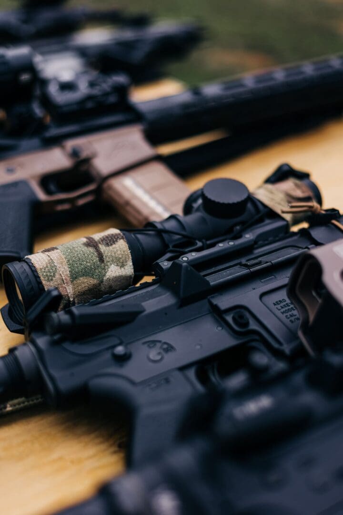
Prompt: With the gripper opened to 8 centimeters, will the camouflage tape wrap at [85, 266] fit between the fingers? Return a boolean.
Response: true

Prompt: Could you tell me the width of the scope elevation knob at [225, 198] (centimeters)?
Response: About 3.2 centimeters, judging by the image.

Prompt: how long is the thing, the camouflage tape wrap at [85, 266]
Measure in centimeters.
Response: About 6.1 centimeters.

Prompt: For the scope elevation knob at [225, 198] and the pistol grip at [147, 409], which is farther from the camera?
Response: The more distant is the scope elevation knob.

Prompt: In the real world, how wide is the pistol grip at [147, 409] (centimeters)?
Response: Around 5.6 centimeters, I'd say.

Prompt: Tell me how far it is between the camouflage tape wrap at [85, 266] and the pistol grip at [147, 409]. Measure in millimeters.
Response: I'd say 113 millimeters.

